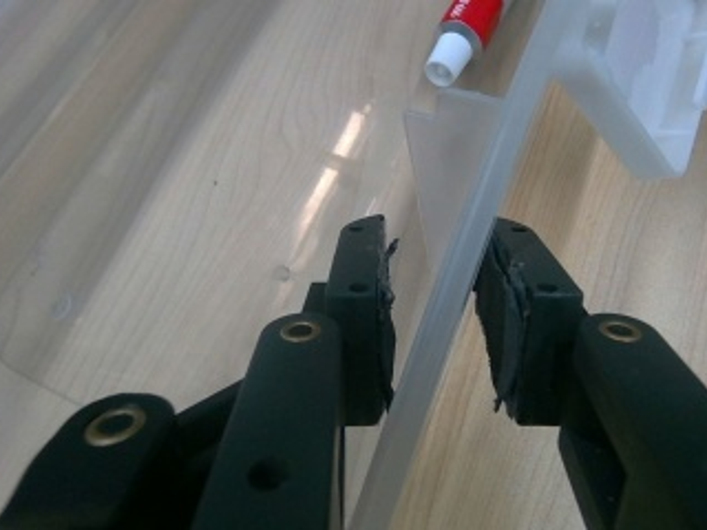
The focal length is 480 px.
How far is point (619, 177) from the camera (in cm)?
18.1
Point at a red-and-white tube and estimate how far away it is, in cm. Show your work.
Pixel: (473, 38)
Edges: (439, 23), (482, 47)
Size in the image = sqrt((482 - 439)^2 + (47 - 23)^2) = 49 px
Physical size: about 1.9 cm
Distance from the camera = focal length * physical size / size in the image = 480 * 1.9 / 49 = 18.6 cm
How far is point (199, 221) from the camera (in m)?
0.193
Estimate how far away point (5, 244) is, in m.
0.199
